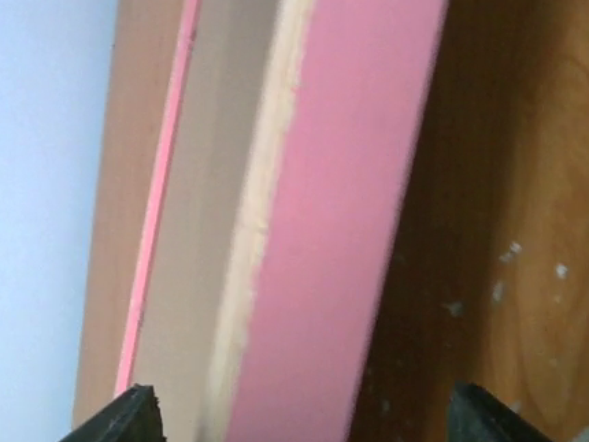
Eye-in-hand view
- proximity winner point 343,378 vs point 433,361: point 343,378
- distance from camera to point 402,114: 8 cm
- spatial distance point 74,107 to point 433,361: 59 cm
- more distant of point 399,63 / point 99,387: point 99,387
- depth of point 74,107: 65 cm
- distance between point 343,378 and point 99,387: 51 cm
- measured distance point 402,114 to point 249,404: 5 cm
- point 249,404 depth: 8 cm
